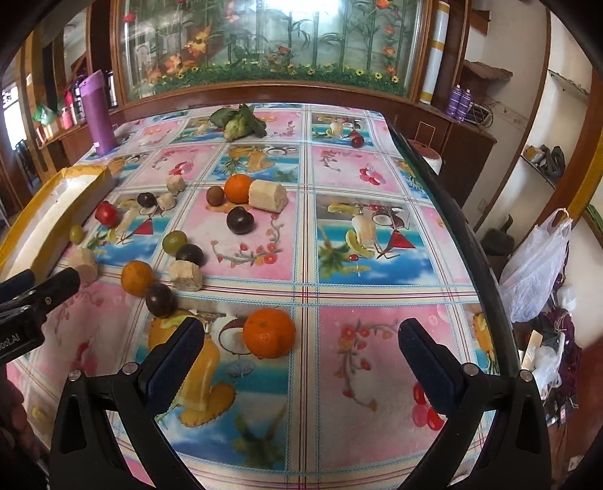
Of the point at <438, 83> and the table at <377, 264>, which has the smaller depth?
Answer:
Weighing the point at <438, 83> against the table at <377, 264> for camera distance, the nearer is the table at <377, 264>.
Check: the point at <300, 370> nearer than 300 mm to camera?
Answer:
yes
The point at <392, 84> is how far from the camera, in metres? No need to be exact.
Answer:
The distance from the camera to the point at <392, 84> is 0.98 m.
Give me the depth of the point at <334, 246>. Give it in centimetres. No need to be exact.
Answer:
The point at <334, 246> appears at a camera distance of 22 cm.
